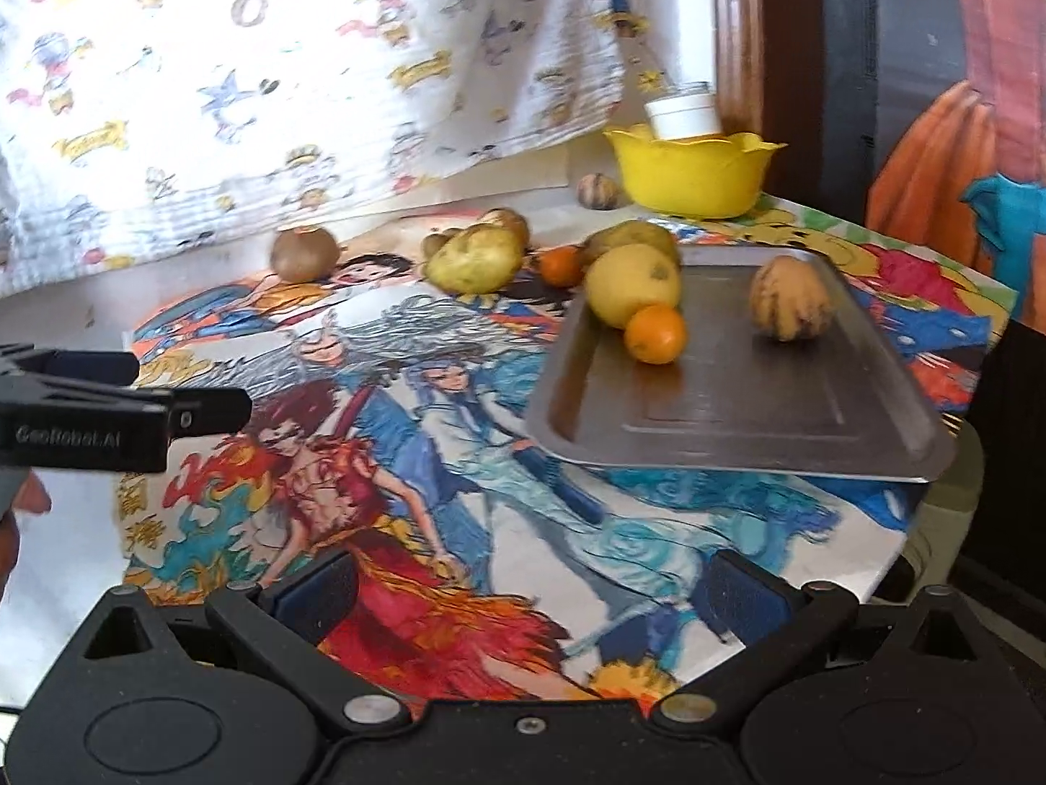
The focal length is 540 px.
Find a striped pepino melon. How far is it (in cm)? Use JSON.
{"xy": [791, 305], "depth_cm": 28.3}
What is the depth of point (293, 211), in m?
0.43
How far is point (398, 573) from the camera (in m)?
0.18
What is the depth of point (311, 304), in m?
0.40
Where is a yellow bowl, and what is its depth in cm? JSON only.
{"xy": [711, 175], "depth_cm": 51.7}
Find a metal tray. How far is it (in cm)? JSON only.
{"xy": [835, 403], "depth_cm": 24.7}
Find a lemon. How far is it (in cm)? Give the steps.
Position in the image: (631, 279)
Edge pixels: (587, 300), (675, 265)
Apparent size = sqrt((675 - 587)^2 + (300 - 265)^2) = 95 px
True size ≈ 5.8 cm
Distance = focal length * true size / apparent size = 540 * 5.8 / 95 = 33.0 cm
